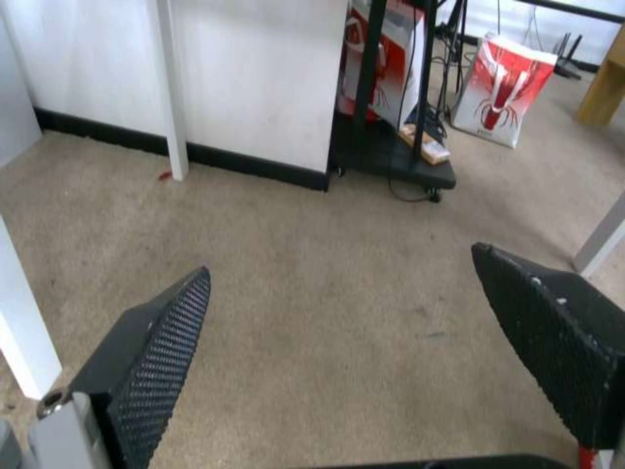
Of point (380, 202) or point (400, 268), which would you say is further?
point (380, 202)

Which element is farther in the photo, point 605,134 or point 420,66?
point 605,134

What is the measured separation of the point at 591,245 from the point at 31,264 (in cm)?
145.1

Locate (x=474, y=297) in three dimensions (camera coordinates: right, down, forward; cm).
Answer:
(41.7, 10.5, 81.7)

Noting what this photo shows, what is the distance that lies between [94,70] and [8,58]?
202mm

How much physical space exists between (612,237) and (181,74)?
1.236 metres

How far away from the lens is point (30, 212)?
76.4 centimetres

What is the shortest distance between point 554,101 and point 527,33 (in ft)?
2.560

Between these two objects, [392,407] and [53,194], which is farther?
[53,194]

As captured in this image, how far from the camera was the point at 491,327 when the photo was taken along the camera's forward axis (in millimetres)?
759

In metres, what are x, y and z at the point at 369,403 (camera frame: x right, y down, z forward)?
(0.104, 0.227, 0.596)

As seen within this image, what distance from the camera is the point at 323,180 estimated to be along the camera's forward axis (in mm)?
977

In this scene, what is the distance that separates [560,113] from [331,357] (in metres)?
2.061

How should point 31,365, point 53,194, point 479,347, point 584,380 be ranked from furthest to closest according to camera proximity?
point 53,194 > point 479,347 > point 31,365 > point 584,380

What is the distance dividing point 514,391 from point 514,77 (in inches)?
41.99

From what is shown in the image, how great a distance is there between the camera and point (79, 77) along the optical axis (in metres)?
0.893

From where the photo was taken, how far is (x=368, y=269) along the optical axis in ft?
2.678

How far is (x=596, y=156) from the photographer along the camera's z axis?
5.080ft

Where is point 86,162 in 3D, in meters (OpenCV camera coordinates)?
(-0.672, -0.180, 0.912)

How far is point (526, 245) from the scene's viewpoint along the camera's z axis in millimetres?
996

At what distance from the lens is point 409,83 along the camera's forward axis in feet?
3.201

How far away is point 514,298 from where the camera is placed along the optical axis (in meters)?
0.093

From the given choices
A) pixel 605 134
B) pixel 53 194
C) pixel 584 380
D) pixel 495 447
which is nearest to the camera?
pixel 584 380
